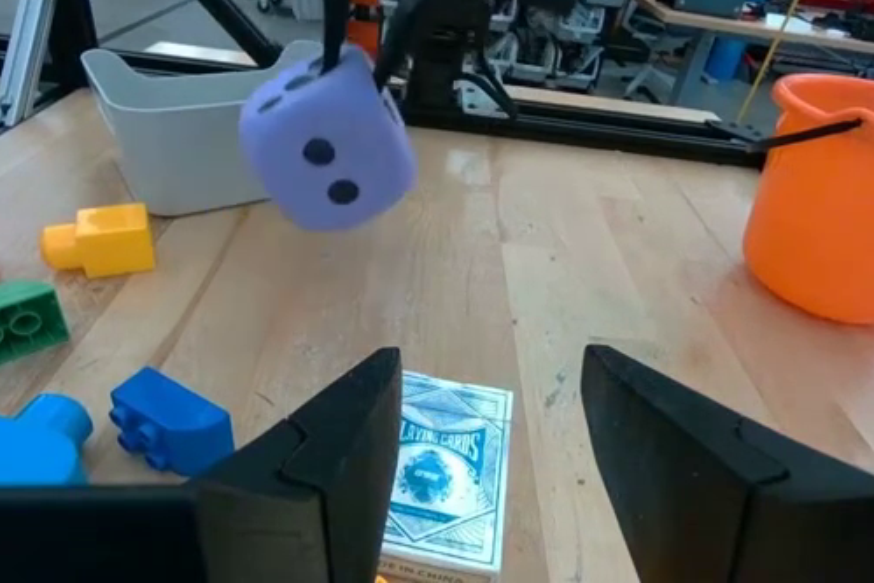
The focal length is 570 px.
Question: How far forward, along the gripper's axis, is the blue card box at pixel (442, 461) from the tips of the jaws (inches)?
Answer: 3.9

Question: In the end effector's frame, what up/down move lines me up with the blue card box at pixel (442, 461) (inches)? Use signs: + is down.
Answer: 4.1

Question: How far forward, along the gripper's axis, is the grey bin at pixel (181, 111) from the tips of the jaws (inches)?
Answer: 10.6

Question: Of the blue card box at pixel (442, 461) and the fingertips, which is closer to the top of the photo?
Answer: the fingertips

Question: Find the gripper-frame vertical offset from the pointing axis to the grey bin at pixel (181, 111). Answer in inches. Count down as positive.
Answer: -1.0

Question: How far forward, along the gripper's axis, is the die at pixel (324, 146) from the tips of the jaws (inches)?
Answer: 8.9

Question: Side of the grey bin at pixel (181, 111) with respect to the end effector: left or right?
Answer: left

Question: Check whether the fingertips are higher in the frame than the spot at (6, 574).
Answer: yes

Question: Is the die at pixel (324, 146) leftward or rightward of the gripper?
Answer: left

